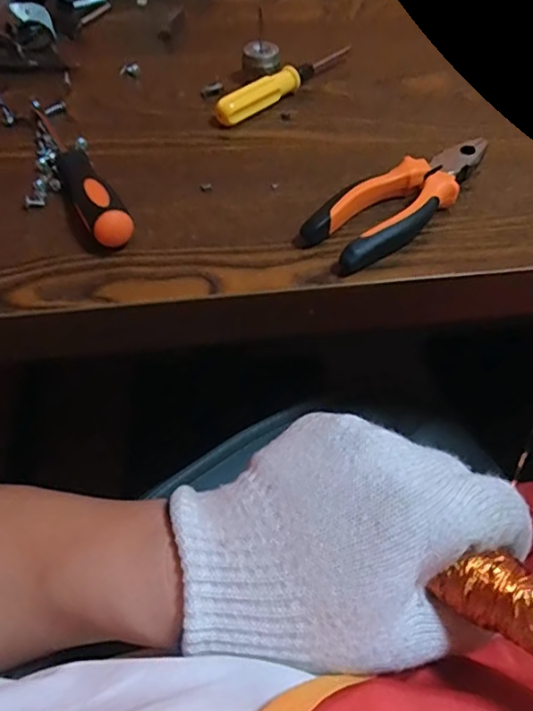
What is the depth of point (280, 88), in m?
0.449
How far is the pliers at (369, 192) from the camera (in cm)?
35.8
